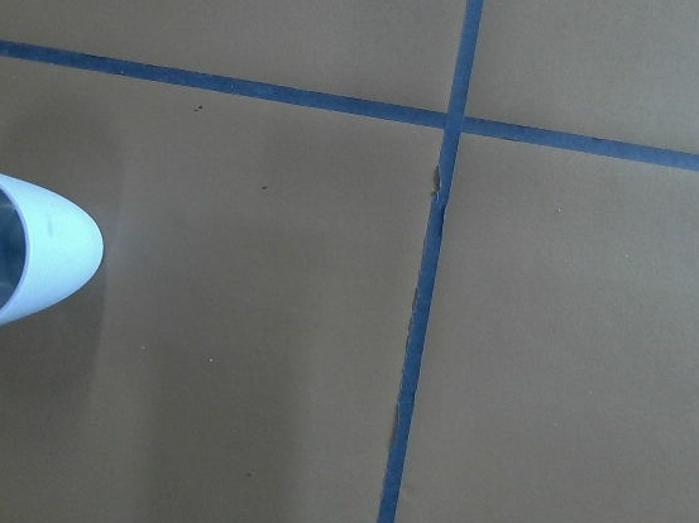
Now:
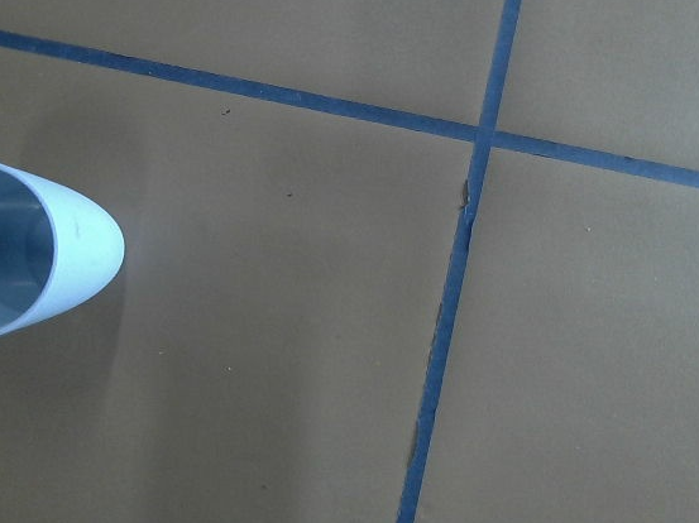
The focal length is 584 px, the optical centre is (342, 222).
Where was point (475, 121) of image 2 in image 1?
[445, 108]
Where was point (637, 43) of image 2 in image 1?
[601, 25]
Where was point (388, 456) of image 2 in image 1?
[370, 440]
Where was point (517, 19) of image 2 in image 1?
[482, 6]
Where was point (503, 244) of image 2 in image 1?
[476, 228]
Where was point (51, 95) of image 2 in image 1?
[25, 97]
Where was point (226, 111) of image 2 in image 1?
[199, 107]
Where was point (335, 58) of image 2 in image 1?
[304, 51]
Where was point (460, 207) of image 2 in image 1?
[432, 193]
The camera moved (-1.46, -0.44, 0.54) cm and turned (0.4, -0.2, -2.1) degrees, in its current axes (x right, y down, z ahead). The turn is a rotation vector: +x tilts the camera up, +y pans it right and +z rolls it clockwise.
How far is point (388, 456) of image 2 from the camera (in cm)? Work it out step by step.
In image 1: (370, 440)
Lens distortion: small
With the camera's turn undone = (370, 440) rotated by (-0.4, 0.2, 2.1) degrees = (364, 446)
Disparity in x = 364 - 388 = -24 px
Pixels from centre = 364 - 342 = 22 px
Depth = (focal length · move right - pixels from centre · move ahead) / disparity = (584 · (-1.46) - 22 · 0.54) / (-24) = (-852.64 - 11.88) / (-24) = -864.52 / (-24) = 36.0 cm
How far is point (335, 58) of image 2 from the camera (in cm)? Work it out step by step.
In image 1: (304, 51)
Lens distortion: small
With the camera's turn undone = (304, 51) rotated by (-0.4, 0.2, 2.1) degrees = (312, 54)
Disparity in x = 312 - 335 = -23 px
Pixels from centre = 312 - 342 = -30 px
Depth = (focal length · move right - pixels from centre · move ahead) / disparity = (584 · (-1.46) - (-30) · 0.54) / (-23) = (-852.64 - (-16.2)) / (-23) = -836.44 / (-23) = 36.4 cm
